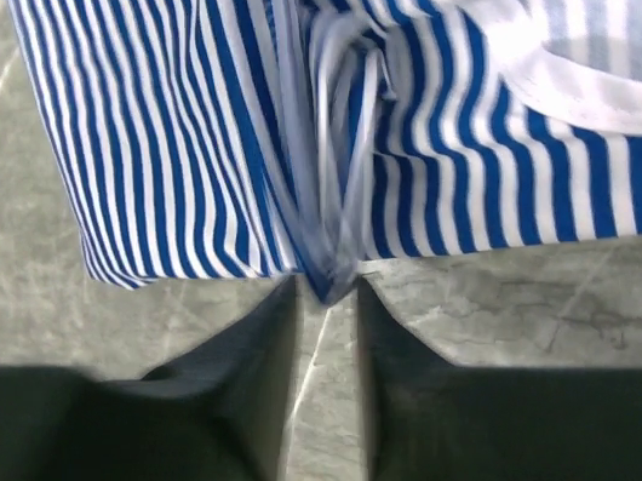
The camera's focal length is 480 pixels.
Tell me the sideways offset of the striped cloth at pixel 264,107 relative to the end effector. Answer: left: 1.9 cm
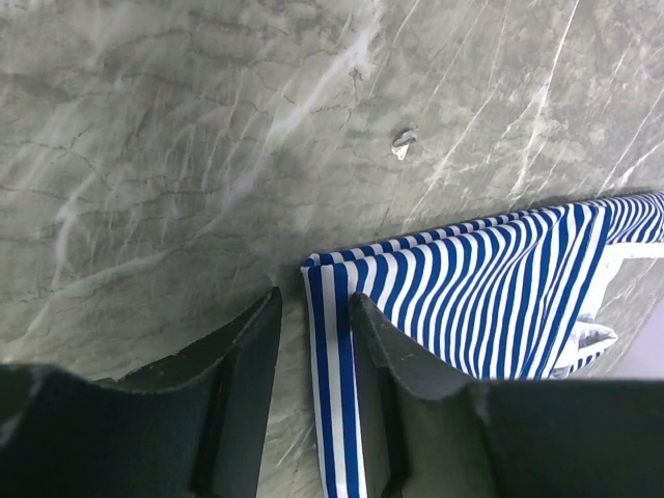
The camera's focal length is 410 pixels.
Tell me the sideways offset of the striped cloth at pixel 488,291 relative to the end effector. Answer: right: 8.9 cm
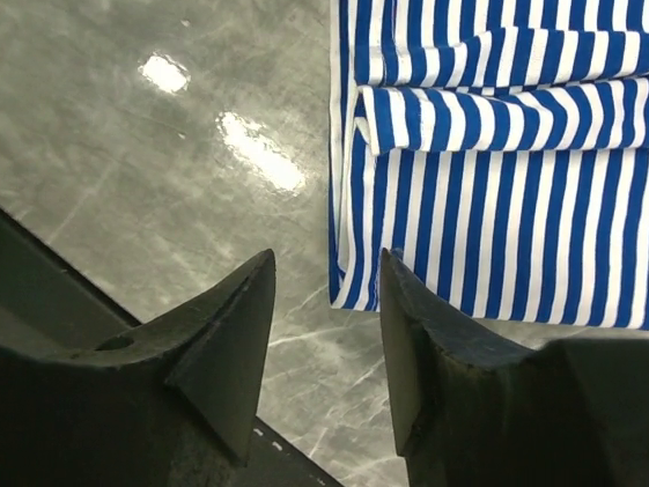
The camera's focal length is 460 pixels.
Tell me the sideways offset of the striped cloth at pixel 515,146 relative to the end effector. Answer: right: 6.2 cm
